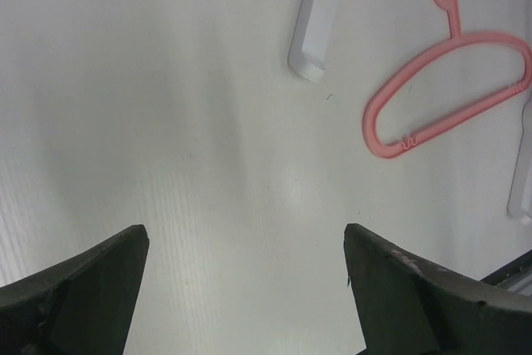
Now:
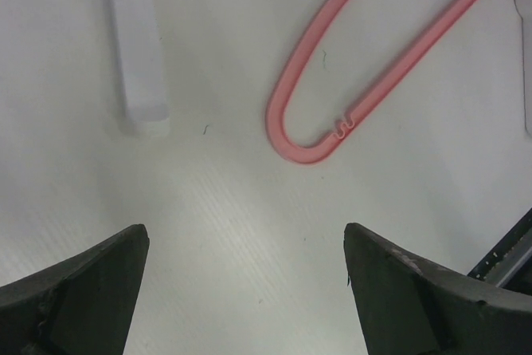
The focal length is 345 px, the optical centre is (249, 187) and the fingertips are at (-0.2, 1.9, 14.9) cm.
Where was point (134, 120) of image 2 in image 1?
[303, 61]
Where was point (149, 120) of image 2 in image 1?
[313, 66]
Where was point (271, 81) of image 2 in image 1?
[377, 88]
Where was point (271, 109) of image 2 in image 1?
[371, 107]
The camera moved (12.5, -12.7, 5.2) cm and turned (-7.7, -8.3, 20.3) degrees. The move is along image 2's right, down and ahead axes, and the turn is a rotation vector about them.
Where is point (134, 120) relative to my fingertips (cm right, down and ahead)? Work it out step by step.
Same point in image 1: (303, 61)
Lens distortion: small
With the camera's turn undone = (303, 61) rotated by (7.7, 8.3, -20.3) degrees = (299, -19)
Shift in x = 299 - 134 = 165 px
Pixels from centre = 299 - 249 = 50 px
Depth = (focal length * move right - pixels from centre * move ahead) / shift = (345 * 12.5 - 50 * 5.2) / 165 = (4312.5 - 260) / 165 = 4052.5 / 165 = 24.6 cm
Right of the camera = (x - centre x) * depth / focal length = (134 - 249) * 24.6 / 345 = -8.2 cm
Down from the camera = (y - centre y) * depth / focal length = (120 - 187) * 24.6 / 345 = -4.8 cm
From the fingertips = (right, down, depth) - fingertips = (-8.2, -4.8, 24.6) - (-0.2, 1.9, 14.9) = (-8.0, -6.7, 9.7) cm
Between the fingers? no
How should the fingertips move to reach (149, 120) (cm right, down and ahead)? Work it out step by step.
Same point in image 1: (313, 66)
Lens distortion: small
With the camera's turn undone = (313, 66) rotated by (7.7, 8.3, -20.3) degrees = (311, -19)
Shift in x = 311 - 149 = 162 px
Pixels from centre = 311 - 249 = 62 px
Depth = (focal length * move right - pixels from centre * move ahead) / shift = (345 * 12.5 - 62 * 5.2) / 162 = (4312.5 - 322.4) / 162 = 3990.1 / 162 = 24.6 cm
Right of the camera = (x - centre x) * depth / focal length = (149 - 249) * 24.6 / 345 = -7.1 cm
Down from the camera = (y - centre y) * depth / focal length = (120 - 187) * 24.6 / 345 = -4.8 cm
From the fingertips = (right, down, depth) - fingertips = (-7.1, -4.8, 24.6) - (-0.2, 1.9, 14.9) = (-6.9, -6.7, 9.7) cm
Between the fingers? no
